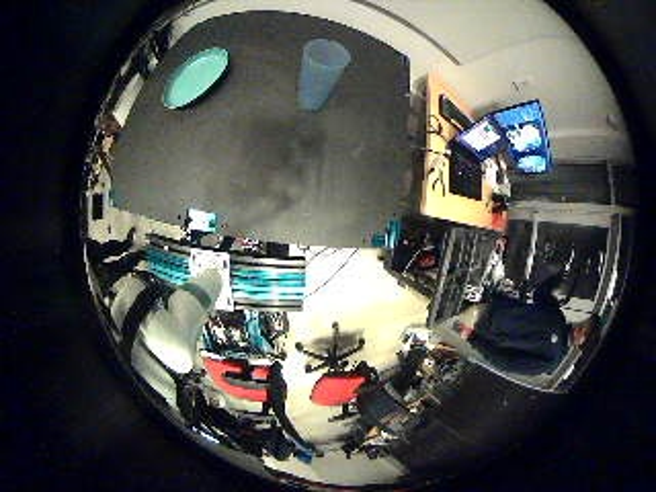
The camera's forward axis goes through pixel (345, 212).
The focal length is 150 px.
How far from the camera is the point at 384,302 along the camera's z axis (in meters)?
1.572

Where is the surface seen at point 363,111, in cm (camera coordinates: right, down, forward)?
(1.5, -30.2, 43.8)

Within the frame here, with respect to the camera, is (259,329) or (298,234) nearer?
(298,234)

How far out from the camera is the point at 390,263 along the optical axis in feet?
4.259

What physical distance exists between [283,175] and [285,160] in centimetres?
3.6

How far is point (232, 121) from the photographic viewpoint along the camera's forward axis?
28.5cm

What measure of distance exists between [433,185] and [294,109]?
58.1 centimetres

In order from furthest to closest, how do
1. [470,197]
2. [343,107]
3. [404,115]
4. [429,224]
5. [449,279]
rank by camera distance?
1. [429,224]
2. [470,197]
3. [449,279]
4. [404,115]
5. [343,107]

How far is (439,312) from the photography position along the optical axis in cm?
64.8

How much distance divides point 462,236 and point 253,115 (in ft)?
3.040

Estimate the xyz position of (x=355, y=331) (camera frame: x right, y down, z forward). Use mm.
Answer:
(-39, 1351, 1406)

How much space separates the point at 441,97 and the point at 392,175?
1.865 ft

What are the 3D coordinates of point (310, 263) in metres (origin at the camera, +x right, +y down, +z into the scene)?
(-0.413, 0.474, 1.236)

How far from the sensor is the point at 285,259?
1.435ft

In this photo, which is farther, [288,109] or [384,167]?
[384,167]

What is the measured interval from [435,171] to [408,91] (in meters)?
0.359

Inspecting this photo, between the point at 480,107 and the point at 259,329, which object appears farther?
the point at 480,107

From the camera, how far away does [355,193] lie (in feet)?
1.397

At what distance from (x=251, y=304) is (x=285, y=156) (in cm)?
46.7

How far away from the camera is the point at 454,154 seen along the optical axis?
657 millimetres

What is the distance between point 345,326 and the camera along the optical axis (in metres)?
1.361

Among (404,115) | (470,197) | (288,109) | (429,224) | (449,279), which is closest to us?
(288,109)

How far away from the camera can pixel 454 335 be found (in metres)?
1.291
